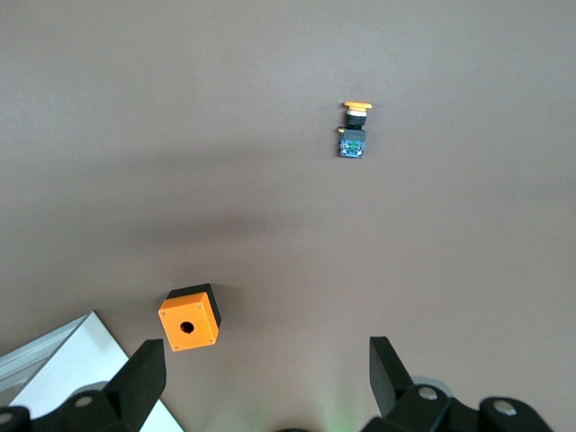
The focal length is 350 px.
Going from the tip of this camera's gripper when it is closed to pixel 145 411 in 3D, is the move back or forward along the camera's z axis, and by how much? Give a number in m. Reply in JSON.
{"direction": "back", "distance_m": 0.036}

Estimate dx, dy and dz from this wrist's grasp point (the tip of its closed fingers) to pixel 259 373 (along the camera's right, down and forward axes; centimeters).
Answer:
(-4.6, 23.1, 48.0)

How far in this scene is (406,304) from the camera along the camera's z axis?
0.605 meters

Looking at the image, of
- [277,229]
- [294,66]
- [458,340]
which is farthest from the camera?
[458,340]

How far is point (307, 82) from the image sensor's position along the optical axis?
49.6 cm

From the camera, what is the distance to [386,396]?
125 mm

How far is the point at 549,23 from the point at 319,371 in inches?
25.65

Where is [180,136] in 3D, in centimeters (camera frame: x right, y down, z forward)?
(-16.3, -12.1, 51.7)

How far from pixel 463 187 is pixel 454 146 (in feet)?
0.224

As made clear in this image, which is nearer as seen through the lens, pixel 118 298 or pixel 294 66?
pixel 294 66

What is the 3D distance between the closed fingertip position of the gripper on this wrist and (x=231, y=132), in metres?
0.405

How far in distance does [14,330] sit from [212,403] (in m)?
0.375

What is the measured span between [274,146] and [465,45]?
0.303 meters

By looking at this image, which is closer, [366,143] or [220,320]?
[366,143]

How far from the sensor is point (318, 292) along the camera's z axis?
0.595 metres

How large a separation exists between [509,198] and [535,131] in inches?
4.14

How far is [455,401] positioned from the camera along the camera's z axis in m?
0.107

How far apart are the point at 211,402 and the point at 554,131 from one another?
29.41 inches

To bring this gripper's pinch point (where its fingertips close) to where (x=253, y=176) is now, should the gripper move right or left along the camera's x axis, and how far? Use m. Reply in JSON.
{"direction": "left", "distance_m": 0.046}

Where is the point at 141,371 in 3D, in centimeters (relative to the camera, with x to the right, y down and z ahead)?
(-5.4, 5.6, 12.5)

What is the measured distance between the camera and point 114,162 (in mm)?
527

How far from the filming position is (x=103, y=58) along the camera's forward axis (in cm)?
48.4

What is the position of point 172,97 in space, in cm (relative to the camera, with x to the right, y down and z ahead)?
(-17.0, -17.3, 50.0)

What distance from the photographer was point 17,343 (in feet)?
2.014

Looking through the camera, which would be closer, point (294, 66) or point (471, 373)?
point (294, 66)

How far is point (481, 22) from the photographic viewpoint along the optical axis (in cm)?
47.6

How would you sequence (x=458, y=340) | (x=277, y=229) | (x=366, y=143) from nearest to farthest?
(x=366, y=143), (x=277, y=229), (x=458, y=340)
